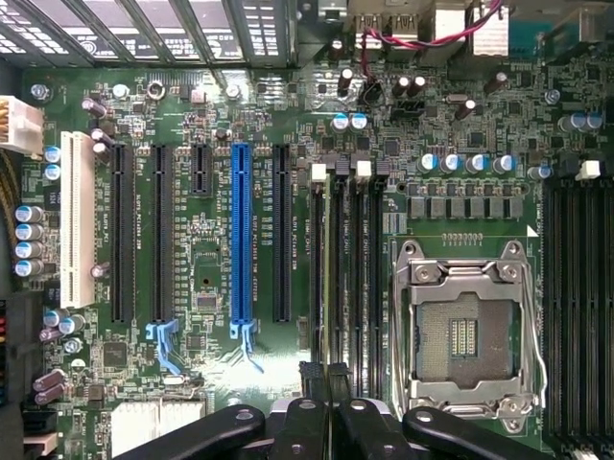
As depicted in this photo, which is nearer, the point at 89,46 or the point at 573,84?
the point at 89,46

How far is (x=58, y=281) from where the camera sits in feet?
0.627

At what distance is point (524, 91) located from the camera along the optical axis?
0.201 metres

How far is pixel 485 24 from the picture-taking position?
170 mm

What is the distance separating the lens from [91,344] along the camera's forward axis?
19.4cm

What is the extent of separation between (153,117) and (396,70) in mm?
130

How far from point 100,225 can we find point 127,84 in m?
0.075

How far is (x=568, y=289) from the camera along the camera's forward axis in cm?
19.8

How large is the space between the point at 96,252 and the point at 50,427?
0.302ft

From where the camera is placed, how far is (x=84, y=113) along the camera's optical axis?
0.639ft

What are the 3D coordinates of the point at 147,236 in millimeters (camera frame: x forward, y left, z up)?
(195, 82, -1)

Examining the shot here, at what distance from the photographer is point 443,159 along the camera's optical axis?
19.5cm

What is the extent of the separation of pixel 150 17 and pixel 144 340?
0.498ft

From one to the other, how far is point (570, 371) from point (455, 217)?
0.103 meters

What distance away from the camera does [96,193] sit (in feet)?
0.633

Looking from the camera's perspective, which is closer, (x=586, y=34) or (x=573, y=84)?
(x=586, y=34)

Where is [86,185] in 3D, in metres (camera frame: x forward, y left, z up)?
(0.187, 0.109, 0.024)

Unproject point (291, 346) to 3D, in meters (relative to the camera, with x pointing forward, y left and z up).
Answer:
(0.197, 0.008, -0.058)

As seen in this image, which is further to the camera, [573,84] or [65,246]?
[573,84]

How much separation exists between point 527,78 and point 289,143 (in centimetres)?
13.3

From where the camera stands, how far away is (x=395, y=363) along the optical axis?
19.7cm
